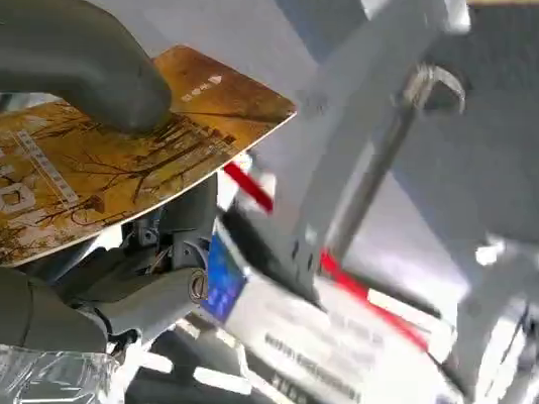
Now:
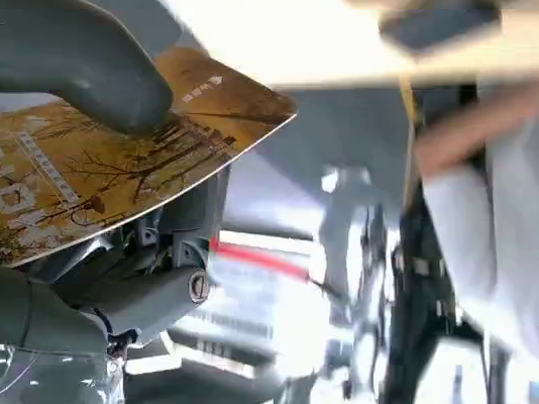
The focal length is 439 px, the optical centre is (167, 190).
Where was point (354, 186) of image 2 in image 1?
[523, 267]
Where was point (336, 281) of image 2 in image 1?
[465, 367]
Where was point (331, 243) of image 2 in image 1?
[469, 324]
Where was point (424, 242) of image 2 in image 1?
out of view
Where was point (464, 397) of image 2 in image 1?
out of view
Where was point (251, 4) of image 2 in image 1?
out of view
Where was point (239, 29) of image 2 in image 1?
out of view
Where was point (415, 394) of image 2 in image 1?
out of view
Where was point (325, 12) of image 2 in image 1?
out of view
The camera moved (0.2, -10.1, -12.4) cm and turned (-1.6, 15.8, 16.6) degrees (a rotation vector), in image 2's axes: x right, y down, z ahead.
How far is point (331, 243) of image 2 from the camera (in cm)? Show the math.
Match in image 1: (469, 324)
Lens distortion: small
With the camera's turn undone = (469, 324) rotated by (1.6, -15.8, -16.6) degrees = (335, 231)
Shift in y = 231 - 243 = -12 px
Pixels from centre = 231 - 190 = 41 px
Depth = (focal length * move down - pixels from centre * move ahead) / shift = (439 * (-10.1) - 41 * (-12.4)) / (-12) = (-4433.9 - (-508.4)) / (-12) = -3925.5 / (-12) = 327.1 cm
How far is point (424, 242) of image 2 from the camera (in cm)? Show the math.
Match in image 1: out of view, so can't triangulate
Depth by eye: about 174.8 cm
